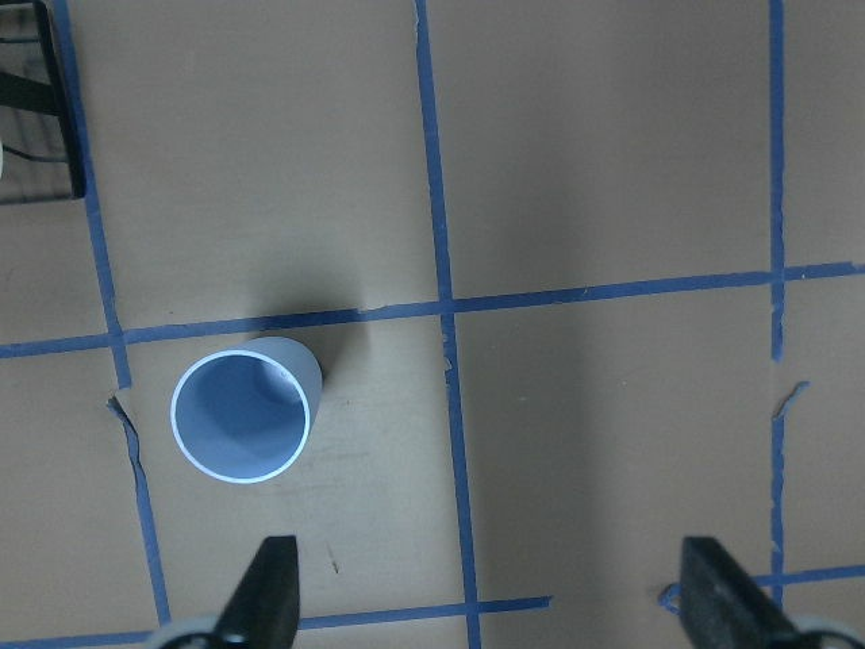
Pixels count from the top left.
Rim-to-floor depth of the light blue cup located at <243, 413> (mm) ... 104
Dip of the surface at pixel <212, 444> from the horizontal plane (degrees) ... 84
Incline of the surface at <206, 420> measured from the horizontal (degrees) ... 83
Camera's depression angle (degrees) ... 80
